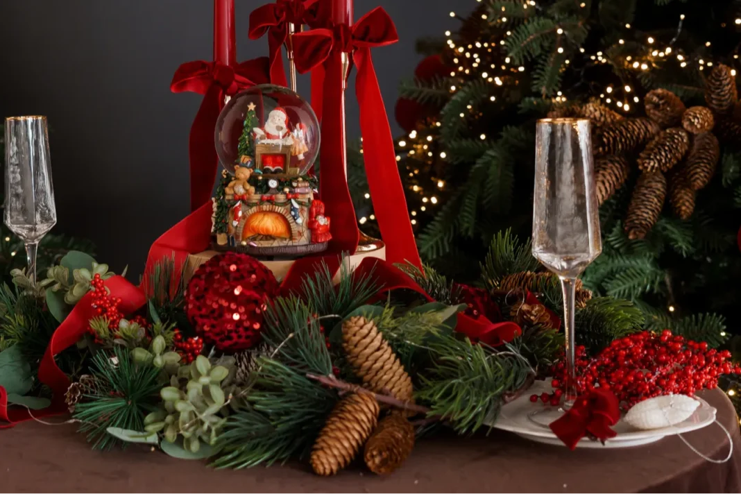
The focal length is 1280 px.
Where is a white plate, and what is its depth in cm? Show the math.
Position in the image: (623, 429)
Edge pixels: (499, 418), (712, 422)
Apparent size = √((712 - 499)² + (422 - 418)²) = 213 px
True size ≈ 16.8 cm
Depth = focal length × true size / apparent size = 1280 × 16.8 / 213 = 101.0 cm
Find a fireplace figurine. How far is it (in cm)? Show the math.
Position in the image: (268, 175)
Edge pixels: (264, 85), (273, 256)
Apparent size = √((273 - 264)² + (256 - 85)²) = 171 px
True size ≈ 17.2 cm
Depth = focal length × true size / apparent size = 1280 × 17.2 / 171 = 128.7 cm
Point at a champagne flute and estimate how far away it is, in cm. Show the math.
Position in the image: (566, 216)
Edge pixels: (563, 118), (572, 403)
Apparent size = √((572 - 563)² + (403 - 118)²) = 285 px
True size ≈ 22.9 cm
Depth = focal length × true size / apparent size = 1280 × 22.9 / 285 = 102.8 cm
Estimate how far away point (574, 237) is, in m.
1.029
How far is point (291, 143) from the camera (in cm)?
129.9
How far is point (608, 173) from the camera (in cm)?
153.2
